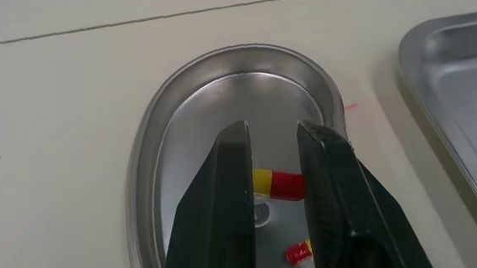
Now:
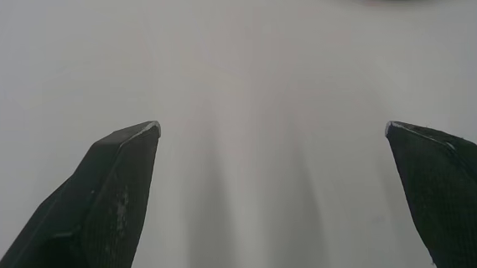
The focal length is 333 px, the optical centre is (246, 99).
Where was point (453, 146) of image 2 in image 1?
on the gripper
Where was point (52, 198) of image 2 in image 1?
on the gripper
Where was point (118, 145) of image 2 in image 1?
on the gripper
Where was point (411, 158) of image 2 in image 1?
on the gripper
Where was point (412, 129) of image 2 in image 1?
on the gripper
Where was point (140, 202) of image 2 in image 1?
on the gripper
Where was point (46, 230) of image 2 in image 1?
on the gripper
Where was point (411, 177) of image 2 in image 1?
on the gripper
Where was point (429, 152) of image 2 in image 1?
on the gripper
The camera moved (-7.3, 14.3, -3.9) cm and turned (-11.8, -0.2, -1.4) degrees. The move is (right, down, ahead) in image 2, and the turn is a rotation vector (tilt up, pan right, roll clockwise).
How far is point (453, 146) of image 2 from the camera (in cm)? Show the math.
In image 1: it moves with the camera, so can't triangulate
Estimated depth ~ 7.4 cm
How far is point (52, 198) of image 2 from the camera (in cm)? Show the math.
In image 1: it moves with the camera, so can't triangulate
Estimated depth ~ 6.2 cm
